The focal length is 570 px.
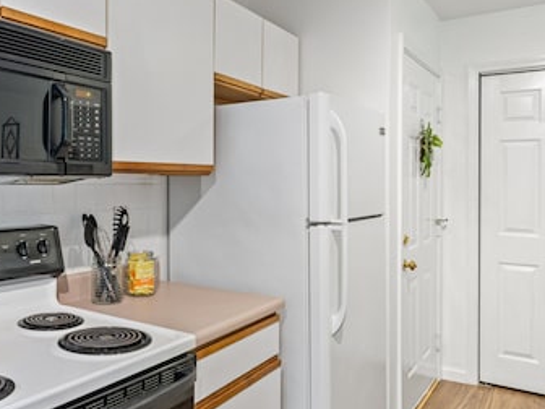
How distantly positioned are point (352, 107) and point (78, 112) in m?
1.21

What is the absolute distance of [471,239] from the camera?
396 cm

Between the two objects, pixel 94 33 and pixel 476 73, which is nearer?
pixel 94 33

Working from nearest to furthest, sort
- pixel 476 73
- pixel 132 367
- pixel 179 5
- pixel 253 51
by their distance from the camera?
pixel 132 367
pixel 179 5
pixel 253 51
pixel 476 73

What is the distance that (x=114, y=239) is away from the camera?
2072 mm

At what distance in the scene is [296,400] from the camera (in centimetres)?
215

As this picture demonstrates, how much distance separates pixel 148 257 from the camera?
2138mm

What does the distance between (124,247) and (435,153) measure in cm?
245

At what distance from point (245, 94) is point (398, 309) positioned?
1355 millimetres

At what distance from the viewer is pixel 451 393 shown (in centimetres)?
378

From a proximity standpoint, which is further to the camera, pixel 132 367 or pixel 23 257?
pixel 23 257

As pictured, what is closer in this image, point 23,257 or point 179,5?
point 23,257

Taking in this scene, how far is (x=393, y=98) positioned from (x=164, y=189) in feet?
4.05

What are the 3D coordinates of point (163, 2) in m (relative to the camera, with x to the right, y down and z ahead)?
(-0.38, -0.69, 1.93)

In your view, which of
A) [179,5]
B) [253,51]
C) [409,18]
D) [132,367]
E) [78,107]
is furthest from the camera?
[409,18]

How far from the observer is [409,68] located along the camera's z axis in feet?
10.5

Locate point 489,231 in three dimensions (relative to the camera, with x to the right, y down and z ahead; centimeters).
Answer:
(137, 18, 393)

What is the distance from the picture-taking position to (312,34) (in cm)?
302

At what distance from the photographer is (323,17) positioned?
299cm

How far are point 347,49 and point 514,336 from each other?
7.21 ft

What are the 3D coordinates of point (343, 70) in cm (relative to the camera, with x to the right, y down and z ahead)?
(34, -67, 295)

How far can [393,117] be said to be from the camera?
2.94 meters

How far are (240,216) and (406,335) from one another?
1440mm
